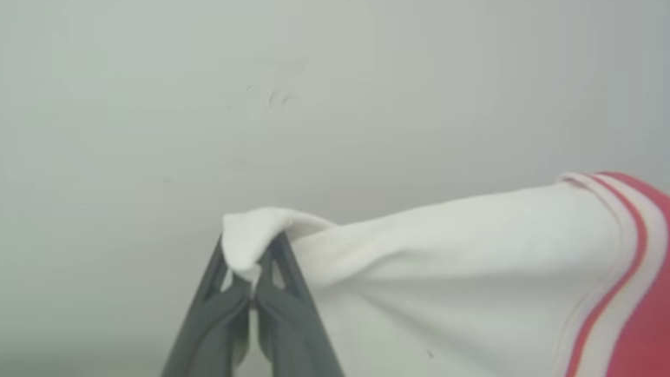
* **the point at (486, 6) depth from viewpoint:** 37.4 cm.
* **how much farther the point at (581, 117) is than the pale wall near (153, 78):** 7.6 cm.
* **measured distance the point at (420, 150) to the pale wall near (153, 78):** 25.5 cm.
